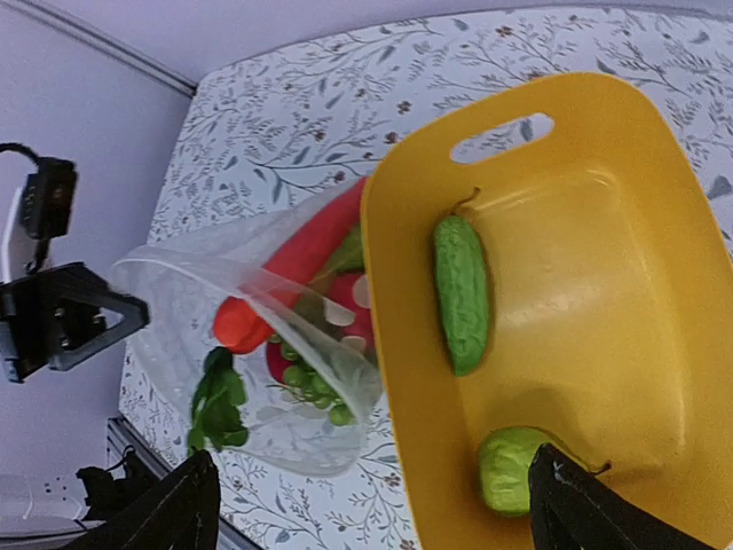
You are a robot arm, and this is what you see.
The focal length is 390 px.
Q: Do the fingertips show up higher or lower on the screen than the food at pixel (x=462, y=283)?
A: lower
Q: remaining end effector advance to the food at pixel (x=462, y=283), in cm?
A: 20.1
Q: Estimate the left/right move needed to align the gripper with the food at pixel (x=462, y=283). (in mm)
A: 72 to the right
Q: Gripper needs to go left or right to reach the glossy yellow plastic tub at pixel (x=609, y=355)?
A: right
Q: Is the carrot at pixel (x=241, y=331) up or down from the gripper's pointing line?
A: down
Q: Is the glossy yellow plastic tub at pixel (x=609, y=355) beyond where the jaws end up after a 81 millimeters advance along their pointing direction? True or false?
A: true
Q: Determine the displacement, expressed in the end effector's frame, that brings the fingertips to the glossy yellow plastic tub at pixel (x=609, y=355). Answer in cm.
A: 18.7 to the right, 8.2 down and 14.4 forward
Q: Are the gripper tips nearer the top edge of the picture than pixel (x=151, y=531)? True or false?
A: true
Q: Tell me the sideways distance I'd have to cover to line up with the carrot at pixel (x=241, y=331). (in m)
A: 0.087 to the left
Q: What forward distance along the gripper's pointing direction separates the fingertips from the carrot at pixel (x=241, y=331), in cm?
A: 15.0
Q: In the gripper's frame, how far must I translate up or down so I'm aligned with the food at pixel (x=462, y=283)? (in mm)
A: 46 down
